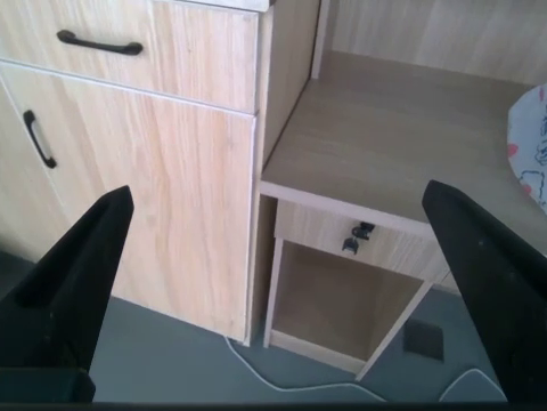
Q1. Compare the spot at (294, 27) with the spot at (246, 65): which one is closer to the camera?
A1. the spot at (246, 65)

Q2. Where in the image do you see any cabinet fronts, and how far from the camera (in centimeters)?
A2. (162, 114), 50.3 centimeters

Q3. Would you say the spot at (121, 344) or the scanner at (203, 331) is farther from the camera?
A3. no scanner visible

